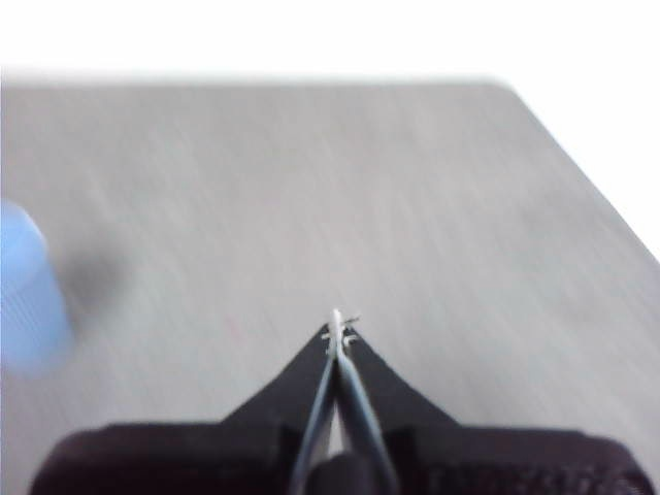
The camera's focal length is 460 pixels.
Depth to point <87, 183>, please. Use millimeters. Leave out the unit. 561
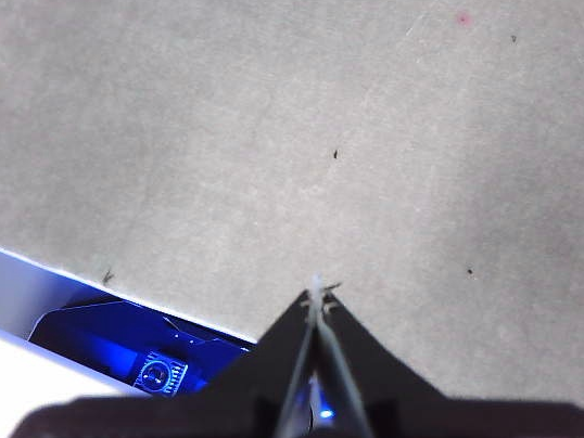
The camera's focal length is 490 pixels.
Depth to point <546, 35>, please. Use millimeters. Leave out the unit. 327
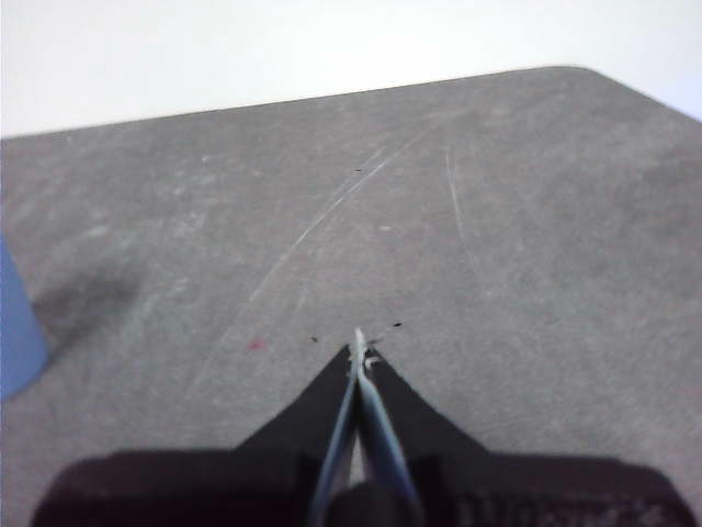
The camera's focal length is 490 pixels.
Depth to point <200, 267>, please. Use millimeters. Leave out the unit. 384
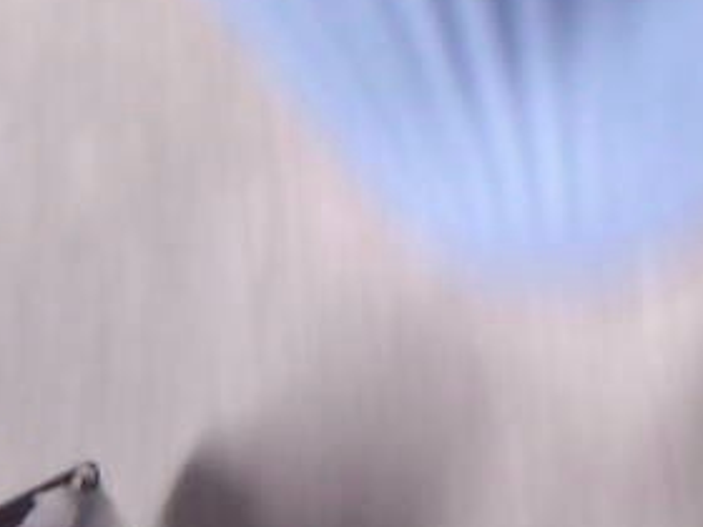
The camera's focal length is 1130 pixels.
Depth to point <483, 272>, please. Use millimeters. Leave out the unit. 151
